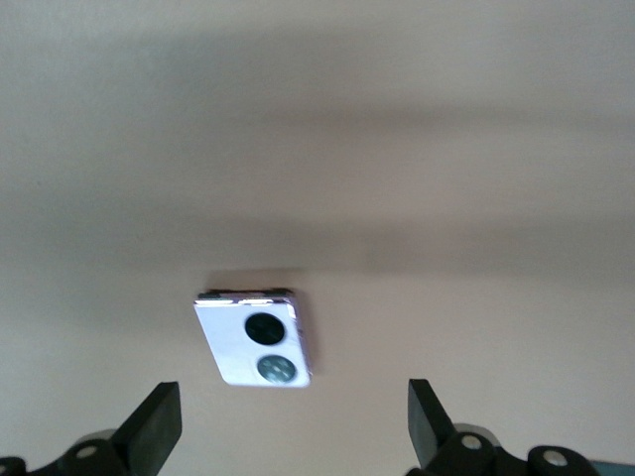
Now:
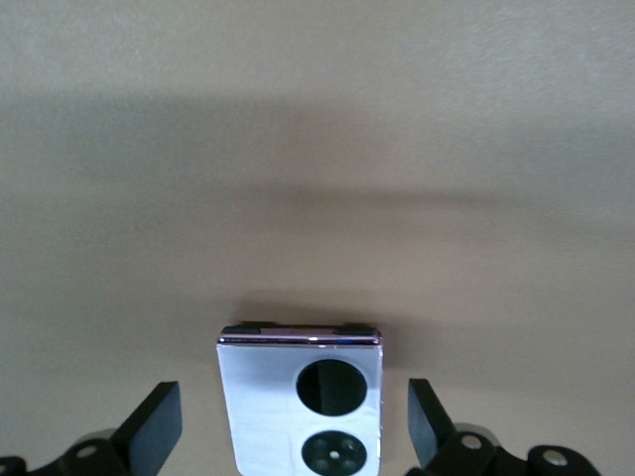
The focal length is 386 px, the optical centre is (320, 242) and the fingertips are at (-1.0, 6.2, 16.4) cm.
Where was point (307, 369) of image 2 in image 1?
[249, 318]
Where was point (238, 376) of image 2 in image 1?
[210, 323]
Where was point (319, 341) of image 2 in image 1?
[254, 301]
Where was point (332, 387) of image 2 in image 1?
[266, 327]
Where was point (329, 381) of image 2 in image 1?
[263, 325]
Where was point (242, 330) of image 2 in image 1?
[208, 296]
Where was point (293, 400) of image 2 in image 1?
[244, 337]
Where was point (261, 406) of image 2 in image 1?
[227, 341]
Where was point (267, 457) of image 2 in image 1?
[238, 371]
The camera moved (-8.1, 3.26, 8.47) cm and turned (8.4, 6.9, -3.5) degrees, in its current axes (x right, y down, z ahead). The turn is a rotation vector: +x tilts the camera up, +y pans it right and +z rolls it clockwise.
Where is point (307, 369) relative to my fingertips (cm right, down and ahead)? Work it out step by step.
Same point in image 1: (249, 318)
Lens distortion: small
With the camera's turn undone = (249, 318) rotated by (-8.4, -6.9, 3.5) degrees = (189, 376)
Disparity in x = 189 - 307 = -118 px
Pixels from centre = 189 - 320 = -131 px
Depth = (focal length · move right - pixels from centre · move ahead) / disparity = (386 · (-8.1) - (-131) · 8.47) / (-118) = (-3126.6 - (-1109.57)) / (-118) = -2017.03 / (-118) = 17.1 cm
Right of the camera = (x - centre x) · depth / focal length = (307 - 320) · 17.1 / 386 = -0.6 cm
Down from the camera = (y - centre y) · depth / focal length = (369 - 242) · 17.1 / 386 = 5.6 cm
Offset = (right, down, depth) - fingertips = (-0.6, 5.6, 17.1) - (-1.0, 6.2, 16.4) = (0.4, -0.6, 0.7) cm
Between the fingers? maybe
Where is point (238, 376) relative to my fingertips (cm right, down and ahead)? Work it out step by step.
Same point in image 1: (210, 323)
Lens distortion: small
With the camera's turn undone = (210, 323) rotated by (-8.4, -6.9, 3.5) degrees = (144, 381)
Disparity in x = 144 - 238 = -94 px
Pixels from centre = 144 - 320 = -176 px
Depth = (focal length · move right - pixels from centre · move ahead) / disparity = (386 · (-8.1) - (-176) · 8.47) / (-94) = (-3126.6 - (-1490.72)) / (-94) = -1635.88 / (-94) = 17.4 cm
Right of the camera = (x - centre x) · depth / focal length = (238 - 320) · 17.4 / 386 = -3.7 cm
Down from the camera = (y - centre y) · depth / focal length = (376 - 242) · 17.4 / 386 = 6.0 cm
Offset = (right, down, depth) - fingertips = (-3.7, 6.0, 17.4) - (-1.0, 6.2, 16.4) = (-2.7, -0.2, 1.0) cm
Between the fingers? maybe
